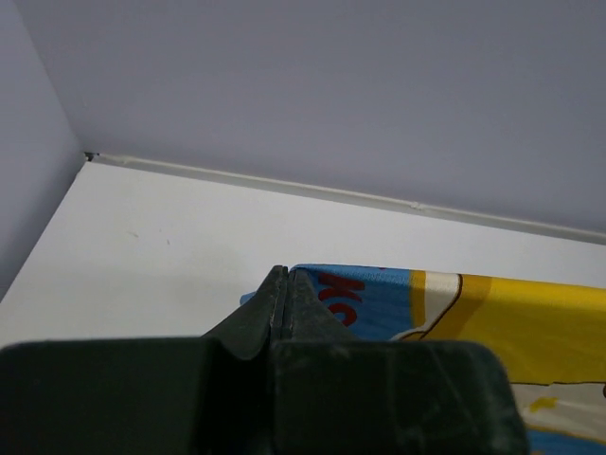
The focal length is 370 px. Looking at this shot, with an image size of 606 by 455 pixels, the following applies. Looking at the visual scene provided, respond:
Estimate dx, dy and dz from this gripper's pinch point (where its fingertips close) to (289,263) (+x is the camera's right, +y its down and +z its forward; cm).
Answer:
(-2.0, 3.3, 43.6)

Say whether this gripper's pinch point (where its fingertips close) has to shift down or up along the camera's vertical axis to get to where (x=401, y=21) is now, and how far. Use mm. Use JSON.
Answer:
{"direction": "up", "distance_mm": 270}

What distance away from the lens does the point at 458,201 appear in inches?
27.12

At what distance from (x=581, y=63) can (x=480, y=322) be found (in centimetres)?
48.7

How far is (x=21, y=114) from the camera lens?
1.672ft

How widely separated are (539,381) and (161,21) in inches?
21.12

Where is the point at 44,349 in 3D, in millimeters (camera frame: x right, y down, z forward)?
(-24, 11, 34)

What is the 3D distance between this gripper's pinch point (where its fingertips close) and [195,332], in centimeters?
39.3

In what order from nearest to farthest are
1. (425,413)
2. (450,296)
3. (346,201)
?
(425,413) < (450,296) < (346,201)

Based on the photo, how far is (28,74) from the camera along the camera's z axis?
1.681 feet

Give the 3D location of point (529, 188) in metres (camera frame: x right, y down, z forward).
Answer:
(0.394, -0.078, 0.645)

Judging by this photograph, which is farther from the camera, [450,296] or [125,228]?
[125,228]

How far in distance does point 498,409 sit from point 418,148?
60.9 centimetres

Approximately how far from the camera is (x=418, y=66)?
485 mm

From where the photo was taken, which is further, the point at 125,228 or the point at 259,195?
the point at 259,195

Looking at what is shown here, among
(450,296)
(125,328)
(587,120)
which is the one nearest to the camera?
(450,296)

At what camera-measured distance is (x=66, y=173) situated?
0.633m

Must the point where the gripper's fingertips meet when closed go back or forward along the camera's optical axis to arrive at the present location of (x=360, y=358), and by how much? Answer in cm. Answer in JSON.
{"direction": "back", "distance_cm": 11.6}

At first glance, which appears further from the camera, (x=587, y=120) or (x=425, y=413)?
(x=587, y=120)

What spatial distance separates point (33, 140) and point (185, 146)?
217 mm

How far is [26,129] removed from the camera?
52.3 centimetres

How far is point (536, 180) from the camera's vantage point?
629mm

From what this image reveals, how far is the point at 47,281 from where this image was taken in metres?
0.505

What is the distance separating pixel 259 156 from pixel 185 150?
0.432ft

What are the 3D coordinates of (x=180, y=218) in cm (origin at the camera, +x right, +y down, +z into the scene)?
(-20.5, -2.4, 60.6)

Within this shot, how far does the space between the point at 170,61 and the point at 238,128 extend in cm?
13.6

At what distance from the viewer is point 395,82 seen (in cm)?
50.7
